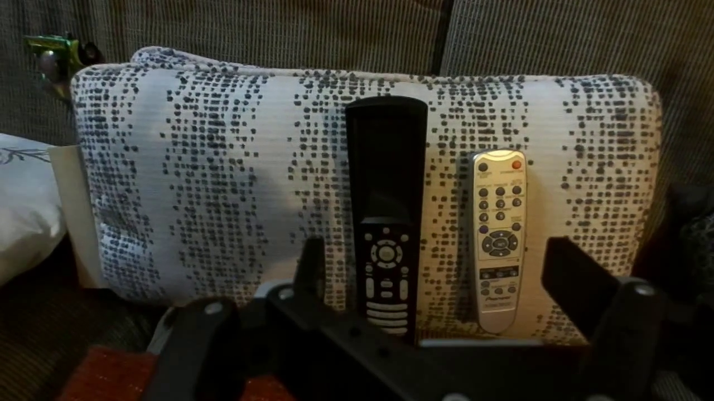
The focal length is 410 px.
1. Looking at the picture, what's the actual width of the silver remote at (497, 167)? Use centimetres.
4.6 cm
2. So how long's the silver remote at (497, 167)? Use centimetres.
16.5 cm
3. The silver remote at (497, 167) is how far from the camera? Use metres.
0.333 m
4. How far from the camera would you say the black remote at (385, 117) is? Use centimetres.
30.7 cm
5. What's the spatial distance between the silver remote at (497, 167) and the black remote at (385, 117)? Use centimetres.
10.2 cm
